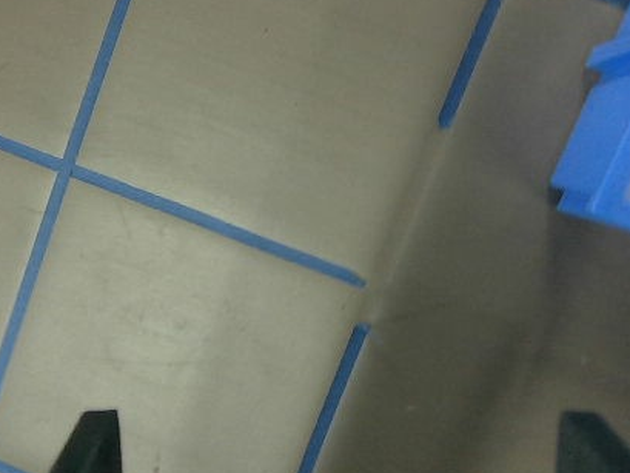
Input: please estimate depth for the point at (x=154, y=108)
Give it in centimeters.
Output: Depth: 50.0 cm.
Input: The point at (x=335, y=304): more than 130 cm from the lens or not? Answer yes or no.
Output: no
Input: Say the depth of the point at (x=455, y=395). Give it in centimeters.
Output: Approximately 51.3 cm.
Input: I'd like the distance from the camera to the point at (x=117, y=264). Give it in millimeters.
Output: Approximately 516 mm.
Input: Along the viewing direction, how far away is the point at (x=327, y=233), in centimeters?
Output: Approximately 50.4 cm.
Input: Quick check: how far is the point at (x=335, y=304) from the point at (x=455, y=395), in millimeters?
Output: It's about 105 mm.
